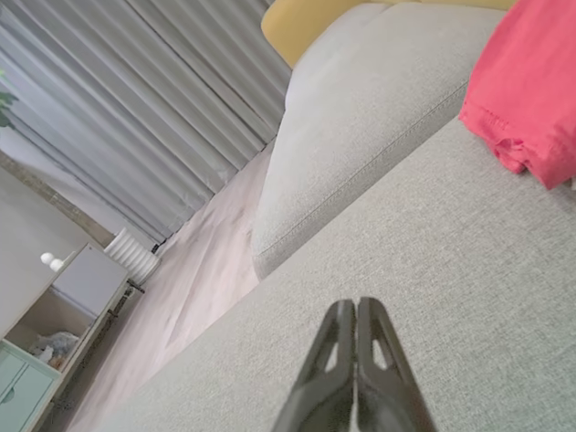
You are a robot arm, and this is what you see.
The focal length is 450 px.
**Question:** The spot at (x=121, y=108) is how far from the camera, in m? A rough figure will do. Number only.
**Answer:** 3.9

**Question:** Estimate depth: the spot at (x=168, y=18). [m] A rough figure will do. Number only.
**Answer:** 3.6

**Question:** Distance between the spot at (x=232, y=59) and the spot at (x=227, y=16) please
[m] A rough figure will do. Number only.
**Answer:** 0.3

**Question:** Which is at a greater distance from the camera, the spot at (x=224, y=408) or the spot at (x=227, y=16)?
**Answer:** spot at (x=227, y=16)

